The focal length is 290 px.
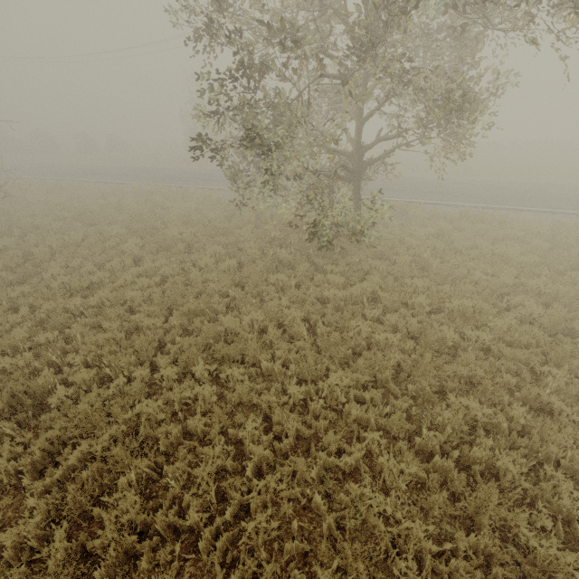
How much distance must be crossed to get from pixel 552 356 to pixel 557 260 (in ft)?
18.6

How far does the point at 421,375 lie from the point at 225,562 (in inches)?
170

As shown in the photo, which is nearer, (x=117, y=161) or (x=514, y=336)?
(x=514, y=336)

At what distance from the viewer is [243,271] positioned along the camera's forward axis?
8906 mm

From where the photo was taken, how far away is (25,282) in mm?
9648

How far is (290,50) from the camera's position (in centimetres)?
656

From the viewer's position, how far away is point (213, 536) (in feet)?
12.5

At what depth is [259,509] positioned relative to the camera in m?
3.97

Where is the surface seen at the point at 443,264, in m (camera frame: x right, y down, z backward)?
(4.82, -0.78, -9.04)

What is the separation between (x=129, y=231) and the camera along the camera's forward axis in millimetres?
13367

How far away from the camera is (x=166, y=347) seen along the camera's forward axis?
684 cm

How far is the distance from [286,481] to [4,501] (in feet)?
13.5

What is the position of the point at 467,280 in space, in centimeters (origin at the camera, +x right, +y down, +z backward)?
(544, -29, -886)

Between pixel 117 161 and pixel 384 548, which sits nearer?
pixel 384 548

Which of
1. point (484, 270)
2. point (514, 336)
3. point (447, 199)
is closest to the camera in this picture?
point (514, 336)

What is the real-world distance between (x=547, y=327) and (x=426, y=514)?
5698mm

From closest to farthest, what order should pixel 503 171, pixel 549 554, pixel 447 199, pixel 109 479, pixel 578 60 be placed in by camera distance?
1. pixel 549 554
2. pixel 109 479
3. pixel 447 199
4. pixel 503 171
5. pixel 578 60

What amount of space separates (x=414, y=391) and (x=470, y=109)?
7.84 m

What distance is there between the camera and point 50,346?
22.8ft

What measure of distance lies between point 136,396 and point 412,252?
376 inches

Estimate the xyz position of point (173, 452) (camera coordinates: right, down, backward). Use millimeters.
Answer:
(-1940, 2726, -4832)

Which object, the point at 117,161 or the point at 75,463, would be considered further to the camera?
the point at 117,161

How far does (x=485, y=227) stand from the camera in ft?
39.8
